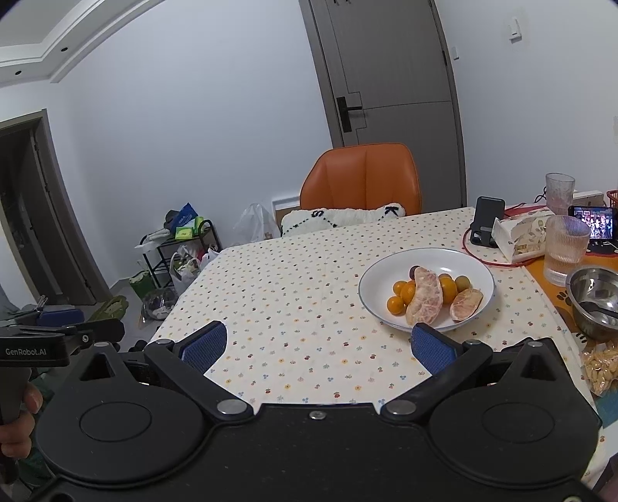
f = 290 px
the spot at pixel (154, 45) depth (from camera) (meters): 1.476
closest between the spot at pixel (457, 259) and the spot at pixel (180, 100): spot at pixel (457, 259)
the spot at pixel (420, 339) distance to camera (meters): 0.118
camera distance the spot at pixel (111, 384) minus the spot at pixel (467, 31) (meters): -0.996
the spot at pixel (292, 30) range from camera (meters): 1.450
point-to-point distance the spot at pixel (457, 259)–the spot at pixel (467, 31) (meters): 1.477
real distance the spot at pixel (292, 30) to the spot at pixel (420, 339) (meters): 2.007
